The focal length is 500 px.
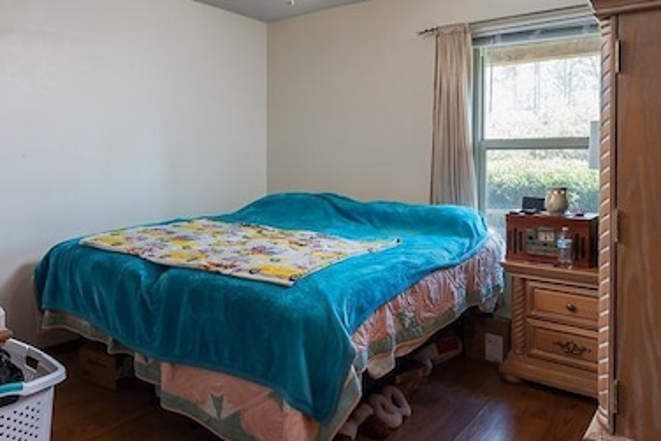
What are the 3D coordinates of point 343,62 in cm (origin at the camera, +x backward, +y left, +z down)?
(-395, -11, -130)

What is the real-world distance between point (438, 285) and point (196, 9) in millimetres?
2822

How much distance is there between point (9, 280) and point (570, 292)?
3.11 metres

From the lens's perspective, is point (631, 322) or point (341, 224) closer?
point (631, 322)

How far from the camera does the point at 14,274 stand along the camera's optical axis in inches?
116

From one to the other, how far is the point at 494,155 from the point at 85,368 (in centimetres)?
283

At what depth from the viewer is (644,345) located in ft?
3.04

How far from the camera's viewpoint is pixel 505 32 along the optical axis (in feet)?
10.5

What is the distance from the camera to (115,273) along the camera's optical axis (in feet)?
7.72

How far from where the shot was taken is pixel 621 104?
89cm

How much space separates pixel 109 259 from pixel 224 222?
3.59 feet

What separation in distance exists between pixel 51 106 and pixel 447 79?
8.38 feet

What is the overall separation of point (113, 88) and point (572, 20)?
2.97 meters

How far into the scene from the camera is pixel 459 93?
10.8ft

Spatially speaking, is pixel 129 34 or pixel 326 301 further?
pixel 129 34

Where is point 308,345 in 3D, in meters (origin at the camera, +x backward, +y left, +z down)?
(-1.73, 0.08, 0.41)

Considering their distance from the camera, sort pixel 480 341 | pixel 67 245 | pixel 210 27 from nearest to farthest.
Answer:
1. pixel 67 245
2. pixel 480 341
3. pixel 210 27

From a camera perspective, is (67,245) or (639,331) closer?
(639,331)

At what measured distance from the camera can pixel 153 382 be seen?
221cm

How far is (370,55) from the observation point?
3.81m

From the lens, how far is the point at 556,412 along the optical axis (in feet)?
8.43

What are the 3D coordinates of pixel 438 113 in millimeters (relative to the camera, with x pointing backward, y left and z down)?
(-3400, -743, -750)

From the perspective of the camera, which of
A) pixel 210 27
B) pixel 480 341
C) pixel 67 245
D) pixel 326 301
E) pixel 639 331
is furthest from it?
pixel 210 27
